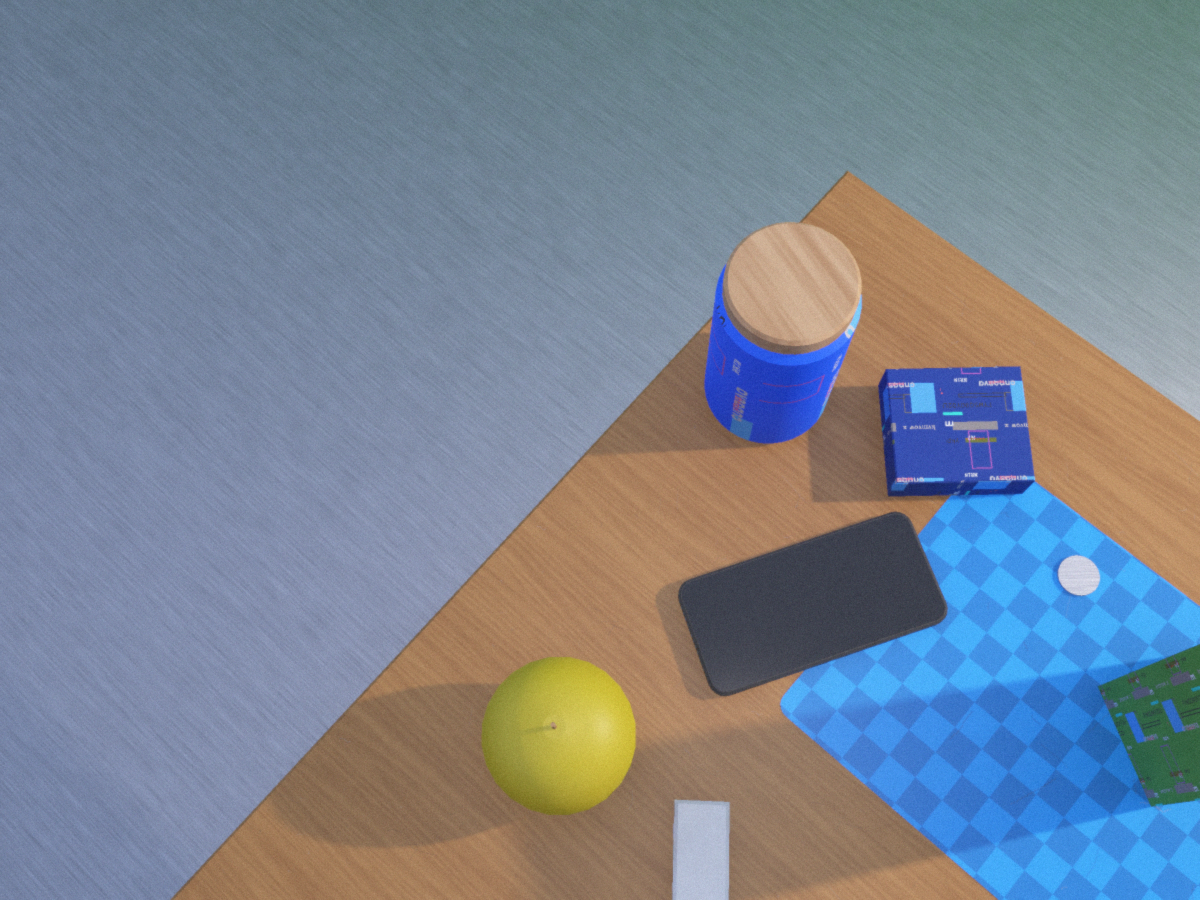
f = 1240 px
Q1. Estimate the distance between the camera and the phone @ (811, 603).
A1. Close to 0.716 m.

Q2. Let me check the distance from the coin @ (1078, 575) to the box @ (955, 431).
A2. The distance is about 0.109 m.

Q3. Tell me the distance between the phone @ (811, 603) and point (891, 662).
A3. The distance is about 0.056 m.

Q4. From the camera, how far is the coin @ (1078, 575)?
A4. I'd estimate 0.722 m.

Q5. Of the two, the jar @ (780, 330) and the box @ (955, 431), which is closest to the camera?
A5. I'd say the jar.

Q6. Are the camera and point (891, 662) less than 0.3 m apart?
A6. no

